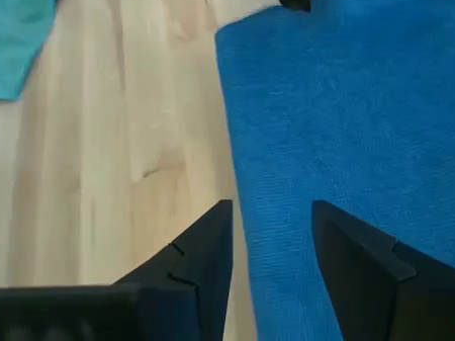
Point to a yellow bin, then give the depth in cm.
I don't see a yellow bin.
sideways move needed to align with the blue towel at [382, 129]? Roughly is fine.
Close to 6cm to the right.
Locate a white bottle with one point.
I can't see the white bottle here.
